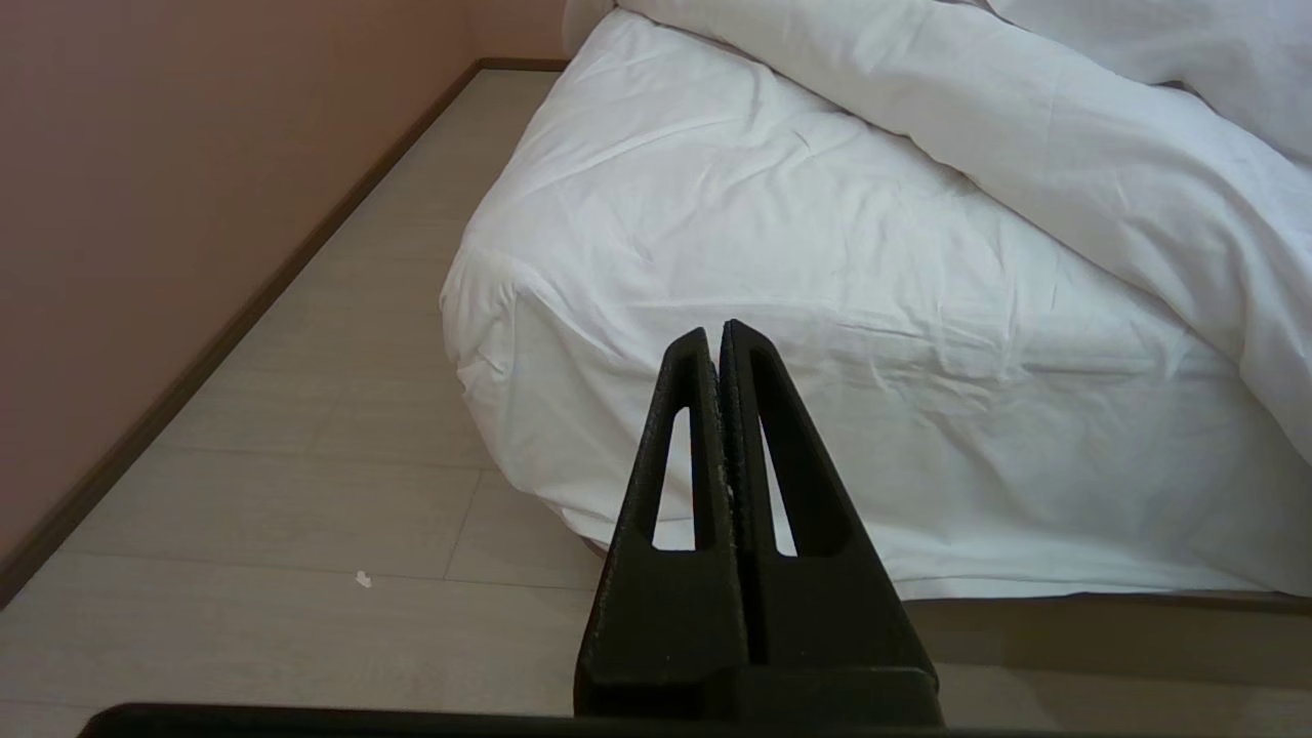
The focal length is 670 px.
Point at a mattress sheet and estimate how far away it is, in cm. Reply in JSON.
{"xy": [1068, 462], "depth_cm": 49.2}
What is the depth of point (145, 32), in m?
1.033
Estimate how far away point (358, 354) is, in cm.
123.3
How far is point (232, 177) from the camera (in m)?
1.232
